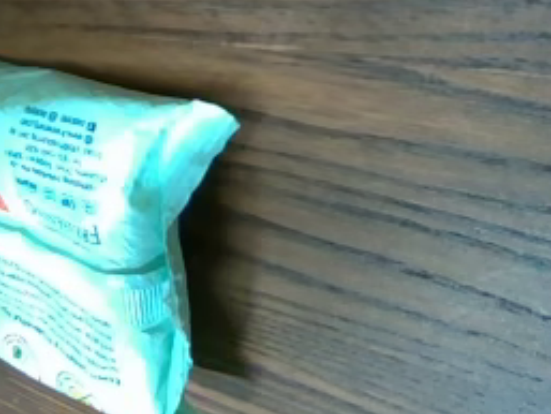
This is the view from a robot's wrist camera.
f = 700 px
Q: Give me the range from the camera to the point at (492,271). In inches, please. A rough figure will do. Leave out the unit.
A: 5
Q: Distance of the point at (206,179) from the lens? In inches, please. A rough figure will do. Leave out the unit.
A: 5
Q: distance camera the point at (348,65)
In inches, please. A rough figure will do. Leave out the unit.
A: 4
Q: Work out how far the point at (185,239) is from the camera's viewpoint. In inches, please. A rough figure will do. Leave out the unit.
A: 6
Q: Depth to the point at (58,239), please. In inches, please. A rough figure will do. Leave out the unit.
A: 5
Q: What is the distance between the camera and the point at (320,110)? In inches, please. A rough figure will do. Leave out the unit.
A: 5
